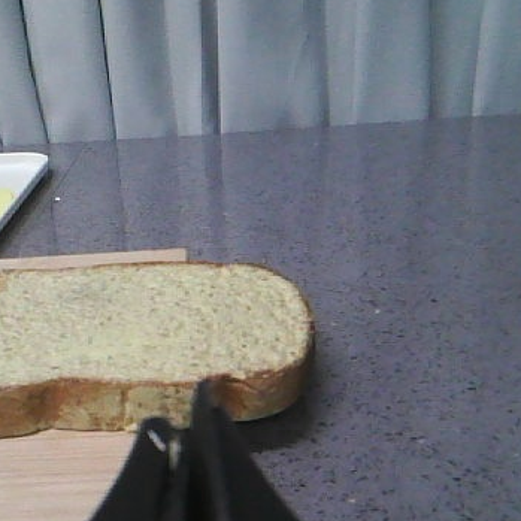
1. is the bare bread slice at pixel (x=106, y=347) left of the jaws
Yes.
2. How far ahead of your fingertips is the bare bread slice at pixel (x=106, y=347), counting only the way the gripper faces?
Around 6 in.
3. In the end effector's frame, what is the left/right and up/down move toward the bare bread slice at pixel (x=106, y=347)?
Left: 1 in and down: 2 in.
